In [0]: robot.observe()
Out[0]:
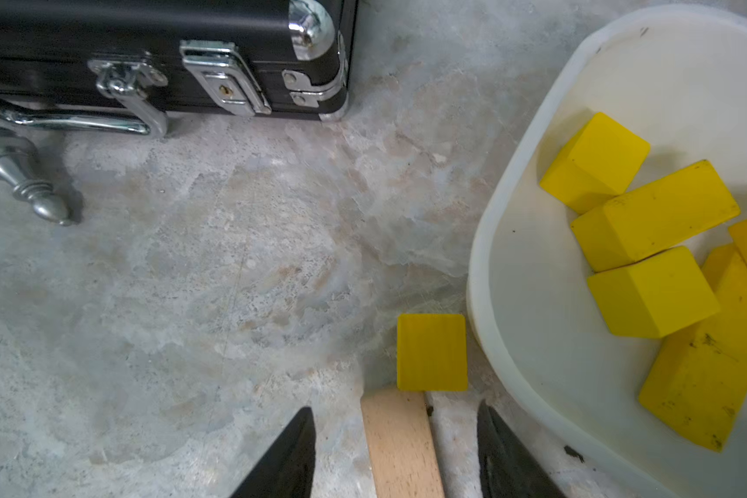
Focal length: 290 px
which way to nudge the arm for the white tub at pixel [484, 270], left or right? Right.
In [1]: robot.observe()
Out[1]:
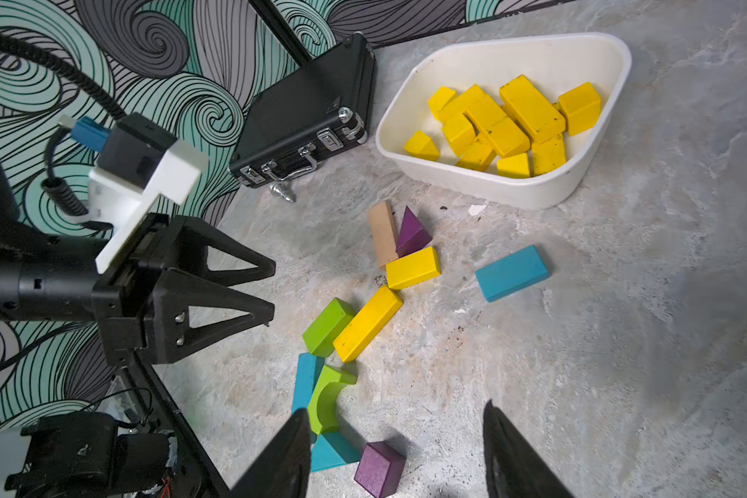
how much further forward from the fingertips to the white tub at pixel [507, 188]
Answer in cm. 20.3 centimetres.
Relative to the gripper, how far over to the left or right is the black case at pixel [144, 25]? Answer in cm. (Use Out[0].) Left 10.5 centimetres.
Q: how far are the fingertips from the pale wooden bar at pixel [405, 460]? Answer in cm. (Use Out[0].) 4.9 centimetres.
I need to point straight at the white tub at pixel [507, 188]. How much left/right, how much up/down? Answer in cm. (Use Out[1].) Right 10.5 centimetres, up 2.0 centimetres.
